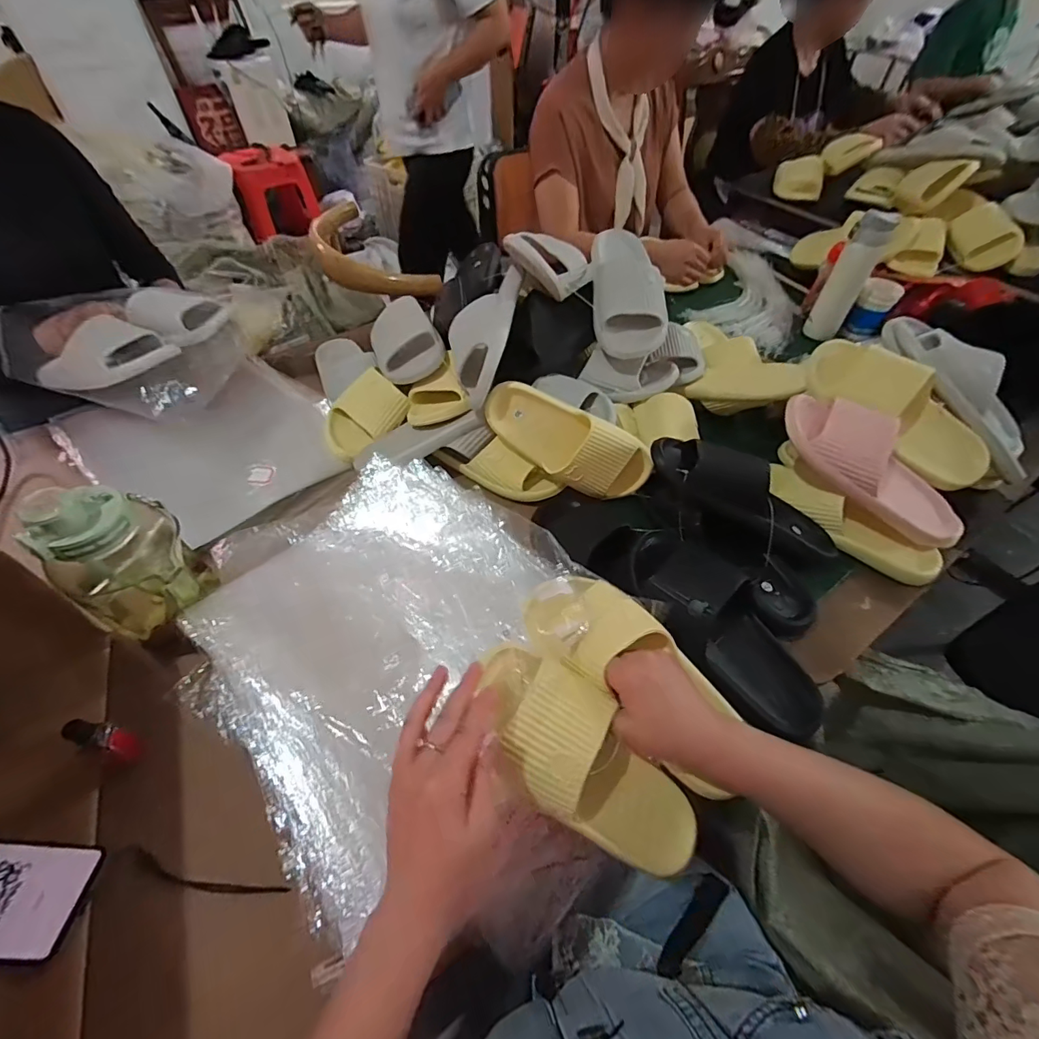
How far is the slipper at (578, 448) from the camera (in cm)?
66.2
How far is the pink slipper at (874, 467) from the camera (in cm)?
60.6
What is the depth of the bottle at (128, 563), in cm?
48.1
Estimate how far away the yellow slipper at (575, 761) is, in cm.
41.0
